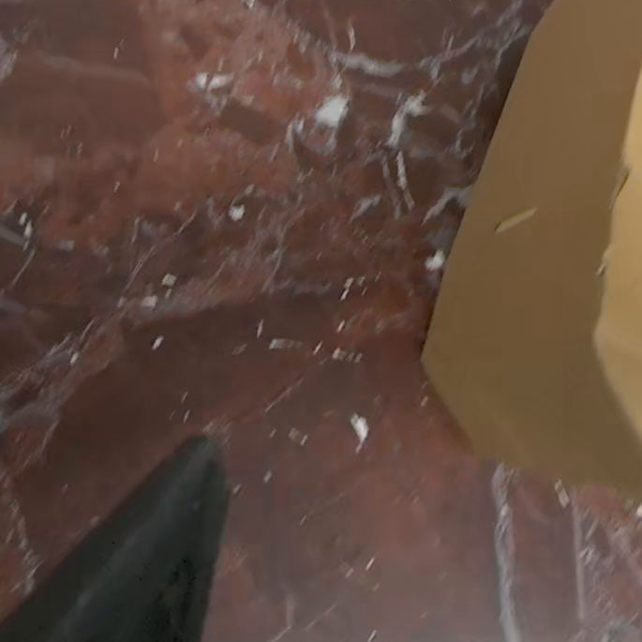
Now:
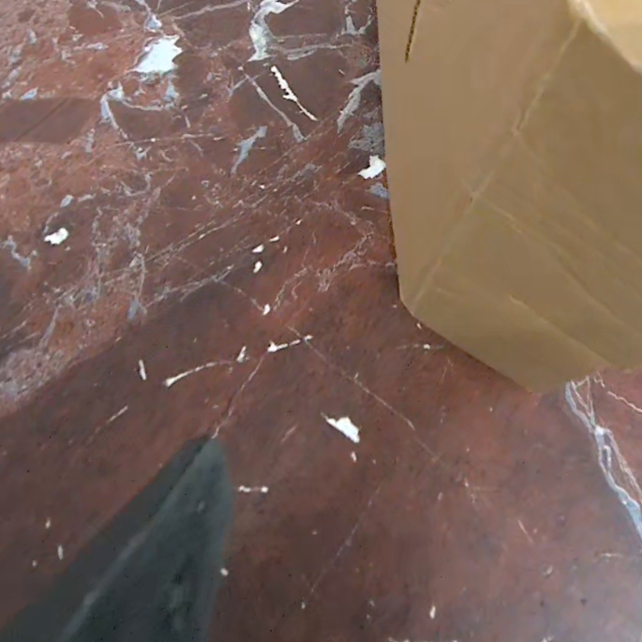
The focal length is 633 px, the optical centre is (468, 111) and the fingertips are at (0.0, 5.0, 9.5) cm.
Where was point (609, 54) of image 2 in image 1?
[598, 366]
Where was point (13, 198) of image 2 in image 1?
[219, 172]
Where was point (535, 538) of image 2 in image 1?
[441, 553]
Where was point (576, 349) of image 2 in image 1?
[514, 446]
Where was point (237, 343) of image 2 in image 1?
[317, 339]
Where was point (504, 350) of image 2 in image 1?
[472, 424]
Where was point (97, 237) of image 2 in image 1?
[259, 225]
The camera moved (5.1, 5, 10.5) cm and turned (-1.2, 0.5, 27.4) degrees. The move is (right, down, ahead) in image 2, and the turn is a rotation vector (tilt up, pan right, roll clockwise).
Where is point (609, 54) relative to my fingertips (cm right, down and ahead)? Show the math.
In image 1: (598, 366)
Lens distortion: small, but non-square pixels can throw off triangulation
Estimated depth ~ 8.4 cm
Right of the camera = (x - centre x) * depth / focal length = (609 - 468) * 8.4 / 633 = 1.9 cm
Down from the camera = (y - centre y) * depth / focal length = (54 - 111) * 8.4 / 633 = -0.8 cm
From the fingertips = (right, down, depth) - fingertips = (1.9, -0.8, 8.4) - (0.0, 5.0, 9.5) = (1.9, -5.8, -1.1) cm
Would closing now pinch that exact spot? no
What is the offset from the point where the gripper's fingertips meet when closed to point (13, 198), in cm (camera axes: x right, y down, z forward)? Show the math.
In image 1: (219, 172)
Lens distortion: small
Without the rotation = (219, 172) rotated by (1.2, -0.5, -27.4) degrees = (267, 268)
Disparity in x = 267 - 13 = 254 px
Pixels from centre = 267 - 468 = -201 px
Depth = (focal length * move right - pixels from centre * move ahead) / disparity = (633 * 5.1 - (-201) * 10.5) / 254 = (3228.3 - (-2110.5)) / 254 = 5338.8 / 254 = 21.0 cm
Right of the camera ~ -15.2 cm
Down from the camera ~ 2.7 cm
From the fingertips = (right, down, depth) - fingertips = (-15.2, 2.7, 21.0) - (0.0, 5.0, 9.5) = (-15.2, -2.3, 11.5) cm
Would closing now pinch that exact spot? no
